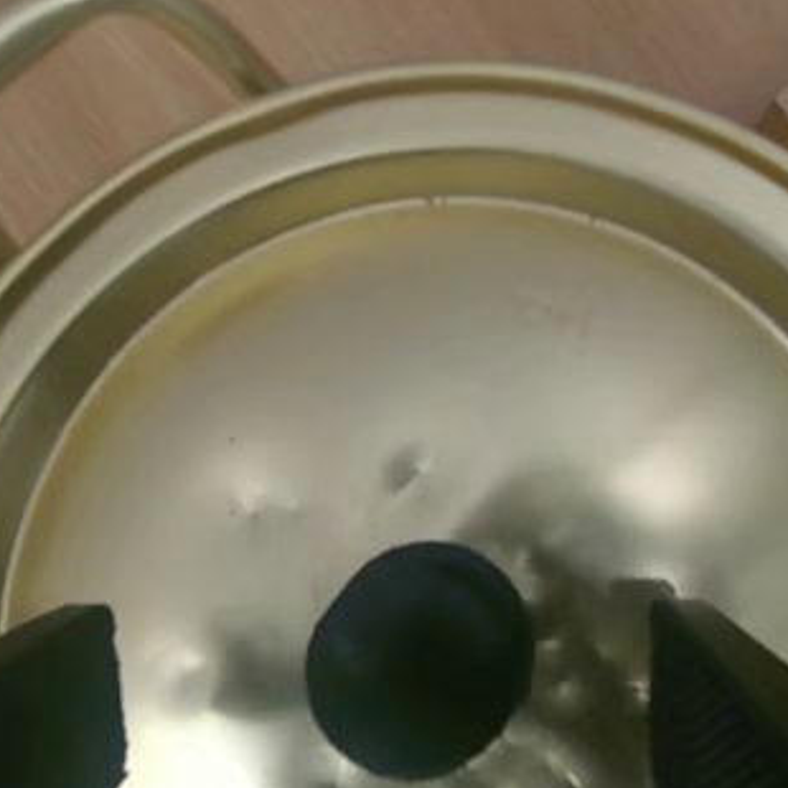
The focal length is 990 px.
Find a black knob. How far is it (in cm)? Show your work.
Position in the image: (420, 659)
Opposite edges: (345, 585), (497, 738)
Size in the image = sqrt((497 - 345)^2 + (738 - 585)^2) = 216 px
Physical size: about 2.5 cm
Depth = focal length * physical size / size in the image = 990 * 2.5 / 216 = 11.5 cm
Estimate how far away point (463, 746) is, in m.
0.110
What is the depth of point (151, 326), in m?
0.152
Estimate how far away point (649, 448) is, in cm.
14.0
